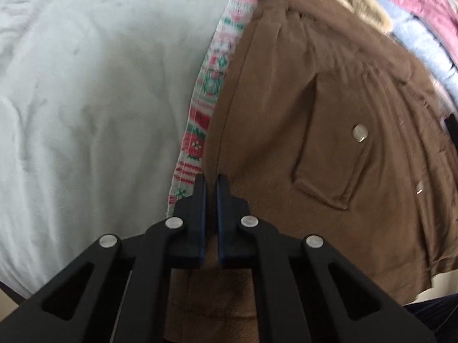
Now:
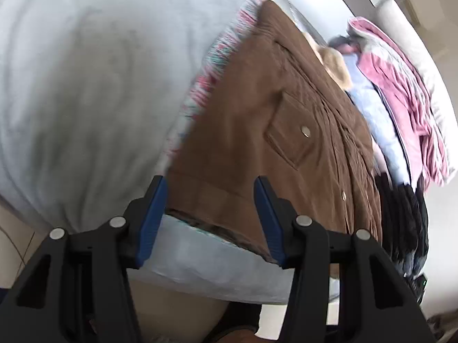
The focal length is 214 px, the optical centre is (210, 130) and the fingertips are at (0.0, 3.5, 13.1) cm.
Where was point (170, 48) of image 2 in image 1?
[138, 107]
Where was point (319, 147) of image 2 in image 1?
[381, 144]
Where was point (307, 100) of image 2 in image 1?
[351, 74]
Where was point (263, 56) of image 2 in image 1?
[273, 46]
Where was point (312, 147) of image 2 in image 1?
[372, 153]
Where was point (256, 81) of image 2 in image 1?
[271, 90]
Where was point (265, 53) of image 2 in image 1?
[276, 40]
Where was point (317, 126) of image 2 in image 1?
[371, 111]
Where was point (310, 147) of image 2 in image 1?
[369, 154]
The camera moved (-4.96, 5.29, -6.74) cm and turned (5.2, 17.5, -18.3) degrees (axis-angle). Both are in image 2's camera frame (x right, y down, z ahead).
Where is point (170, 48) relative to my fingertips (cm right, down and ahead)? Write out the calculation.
In image 1: (138, 107)
Lens distortion: small
Corrected for the turn = (138, 107) rotated by (-5.2, -17.5, 18.3) degrees = (67, 88)
Disparity in x = 67 - 170 = -103 px
Pixels from centre = 67 - 210 = -143 px
Depth = (focal length × move right - pixels from centre × move ahead) / disparity = (214 × (-4.96) - (-143) × (-6.74)) / (-103) = (-1061.44 - 963.82) / (-103) = -2025.26 / (-103) = 19.7 cm
Right of the camera ≈ -4.0 cm
Down from the camera ≈ -8.1 cm
From the fingertips = (right, down, depth) - fingertips = (-4.0, -8.1, 19.7) - (0.0, 3.5, 13.1) = (-4.0, -11.6, 6.6) cm
If I closed now, would that point be between the fingertips? no
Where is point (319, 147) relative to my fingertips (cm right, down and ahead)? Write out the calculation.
In image 1: (381, 144)
Lens distortion: too large to triangulate
Depth by eye ≈ 25.8 cm
Right of the camera ≈ 14.5 cm
Down from the camera ≈ 2.2 cm
From the fingertips = (right, down, depth) - fingertips = (14.5, 2.2, 25.8) - (0.0, 3.5, 13.1) = (14.5, -1.3, 12.7) cm
If I closed now, would that point be between the fingertips? no
